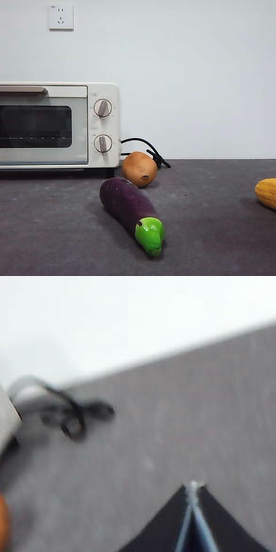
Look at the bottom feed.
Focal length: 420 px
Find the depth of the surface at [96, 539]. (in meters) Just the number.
0.417
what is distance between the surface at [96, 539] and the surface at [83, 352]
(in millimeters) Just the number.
472
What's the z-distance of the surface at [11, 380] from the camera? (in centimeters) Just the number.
86.7
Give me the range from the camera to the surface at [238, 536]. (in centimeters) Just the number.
9.4
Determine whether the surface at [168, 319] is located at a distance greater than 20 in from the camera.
Yes.
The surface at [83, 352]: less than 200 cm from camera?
Yes.
